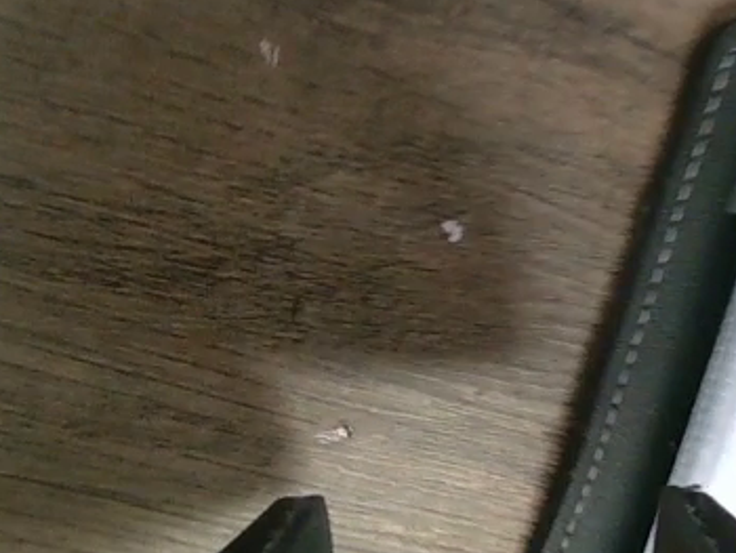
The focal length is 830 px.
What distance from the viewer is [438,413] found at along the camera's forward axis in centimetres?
11.0

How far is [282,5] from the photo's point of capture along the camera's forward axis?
8.9cm

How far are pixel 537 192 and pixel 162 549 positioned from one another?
0.064 meters

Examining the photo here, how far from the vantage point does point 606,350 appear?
11.3cm

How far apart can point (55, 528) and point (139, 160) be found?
0.045m

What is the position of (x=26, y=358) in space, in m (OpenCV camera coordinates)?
(-0.037, 0.009, 0.096)

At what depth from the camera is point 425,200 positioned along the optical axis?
0.100 metres

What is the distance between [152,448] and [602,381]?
0.060 m

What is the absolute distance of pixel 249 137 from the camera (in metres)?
0.093

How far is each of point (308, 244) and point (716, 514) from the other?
0.054 meters

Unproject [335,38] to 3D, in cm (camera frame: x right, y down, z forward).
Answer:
(-0.3, -2.6, 9.1)

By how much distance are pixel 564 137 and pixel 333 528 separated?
0.196 feet

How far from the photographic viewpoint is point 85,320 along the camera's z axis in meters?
0.096

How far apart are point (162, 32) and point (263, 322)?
0.034 metres

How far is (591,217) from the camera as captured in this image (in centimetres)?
10.6

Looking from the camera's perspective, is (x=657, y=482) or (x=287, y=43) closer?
(x=287, y=43)

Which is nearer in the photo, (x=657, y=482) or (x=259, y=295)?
(x=259, y=295)

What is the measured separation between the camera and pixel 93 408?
0.326ft

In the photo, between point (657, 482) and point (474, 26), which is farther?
point (657, 482)

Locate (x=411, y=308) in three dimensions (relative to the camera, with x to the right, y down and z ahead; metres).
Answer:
(0.006, 0.004, 0.104)

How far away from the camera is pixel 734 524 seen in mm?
78
